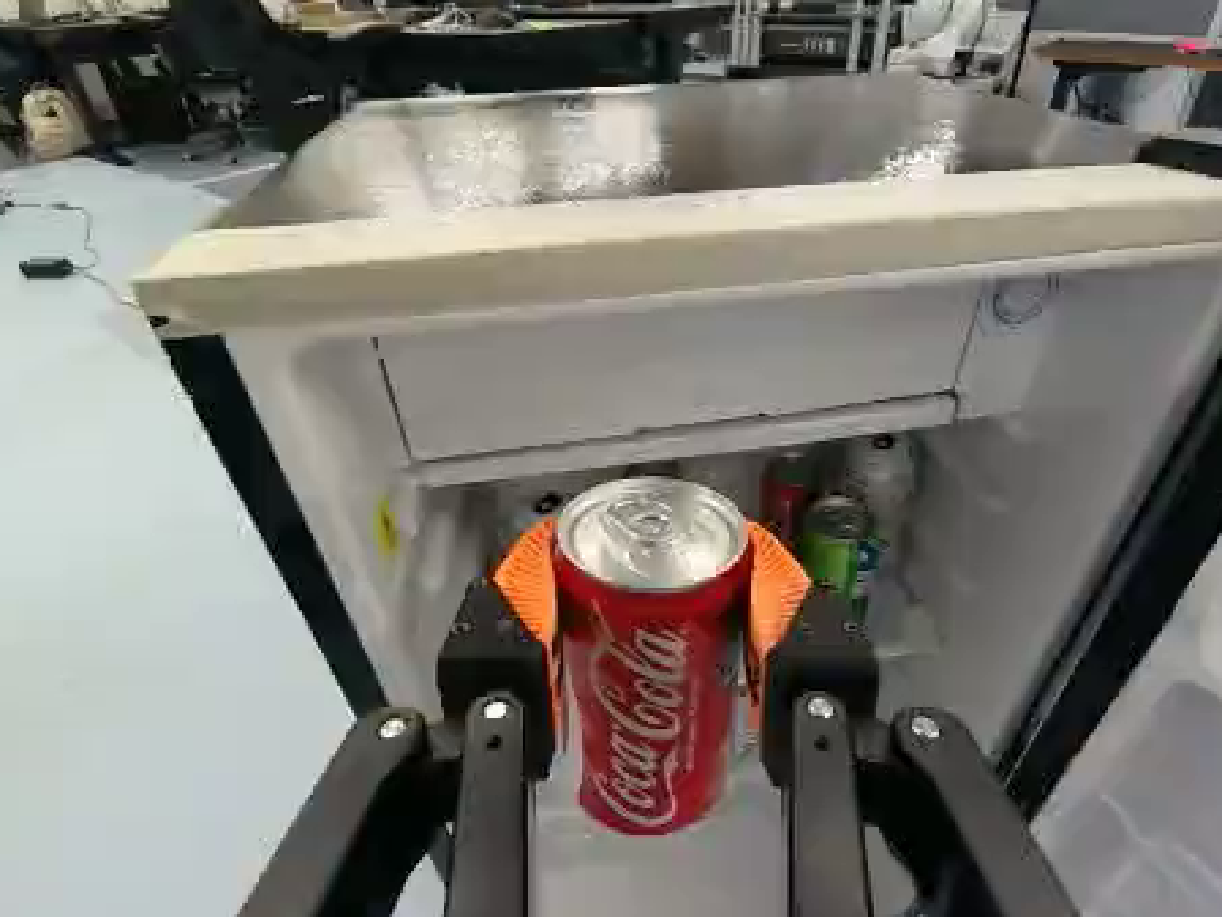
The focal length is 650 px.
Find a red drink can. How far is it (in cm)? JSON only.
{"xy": [649, 548], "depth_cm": 17.9}
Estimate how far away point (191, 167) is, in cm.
387.1
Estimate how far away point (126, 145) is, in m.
4.454
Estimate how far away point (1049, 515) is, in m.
0.416
